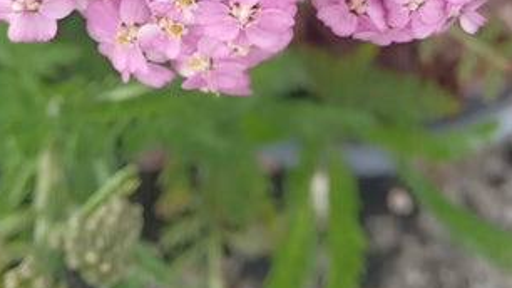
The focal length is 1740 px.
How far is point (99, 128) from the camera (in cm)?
31.4
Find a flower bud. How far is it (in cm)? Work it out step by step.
Location: (102, 241)
Edges: (86, 282), (122, 198)
Size in pixels = sqrt((122 - 86)**2 + (282 - 198)**2) = 91 px
Real size ~ 1.5 cm
Depth = focal length * real size / size in pixels = 1740 * 1.5 / 91 = 28.7 cm
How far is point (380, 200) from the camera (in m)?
0.443
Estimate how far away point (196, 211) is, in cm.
40.8
